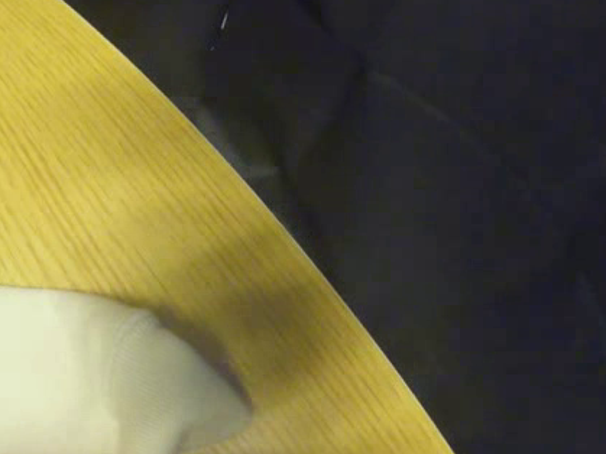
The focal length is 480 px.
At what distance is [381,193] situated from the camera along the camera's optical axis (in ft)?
1.766

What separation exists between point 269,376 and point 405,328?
47.2 cm

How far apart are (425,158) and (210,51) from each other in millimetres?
433

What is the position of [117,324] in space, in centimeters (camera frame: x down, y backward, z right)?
(3.4, -12.9, -5.5)

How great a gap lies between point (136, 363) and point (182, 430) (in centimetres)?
2.6

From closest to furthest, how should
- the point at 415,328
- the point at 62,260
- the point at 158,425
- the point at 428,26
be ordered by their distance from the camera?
the point at 158,425 → the point at 62,260 → the point at 428,26 → the point at 415,328

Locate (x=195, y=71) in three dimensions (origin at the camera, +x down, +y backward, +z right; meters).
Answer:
(-0.312, -0.759, -0.170)

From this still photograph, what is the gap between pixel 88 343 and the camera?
0.126 m

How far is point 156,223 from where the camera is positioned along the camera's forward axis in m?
0.150

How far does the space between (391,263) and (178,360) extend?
0.456 meters

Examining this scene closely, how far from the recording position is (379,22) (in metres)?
0.432

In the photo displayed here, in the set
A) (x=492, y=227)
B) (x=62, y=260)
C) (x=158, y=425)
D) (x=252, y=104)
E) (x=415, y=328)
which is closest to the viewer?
(x=158, y=425)

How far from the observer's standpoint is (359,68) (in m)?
0.487

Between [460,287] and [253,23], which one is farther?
[253,23]

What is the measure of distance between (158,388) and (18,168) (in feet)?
0.339

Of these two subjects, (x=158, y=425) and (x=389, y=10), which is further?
(x=389, y=10)

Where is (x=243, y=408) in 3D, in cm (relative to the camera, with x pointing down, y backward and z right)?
(6.2, -13.1, -1.5)

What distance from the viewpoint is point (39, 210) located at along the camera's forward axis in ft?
0.460

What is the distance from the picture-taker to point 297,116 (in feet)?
1.961

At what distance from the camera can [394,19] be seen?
0.417m

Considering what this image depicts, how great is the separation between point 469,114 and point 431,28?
3.82 inches

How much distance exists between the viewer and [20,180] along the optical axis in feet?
0.467

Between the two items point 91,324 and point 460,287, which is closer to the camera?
point 91,324
